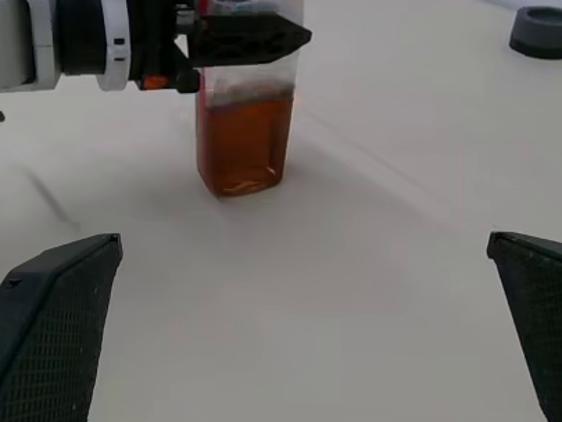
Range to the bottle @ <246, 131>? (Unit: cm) About 32.4cm
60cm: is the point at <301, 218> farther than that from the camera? Nope
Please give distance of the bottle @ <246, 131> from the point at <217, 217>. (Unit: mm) About 55mm
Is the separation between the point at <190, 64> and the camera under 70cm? Yep
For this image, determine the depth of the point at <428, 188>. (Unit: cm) About 35.9cm
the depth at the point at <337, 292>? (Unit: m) About 0.282m
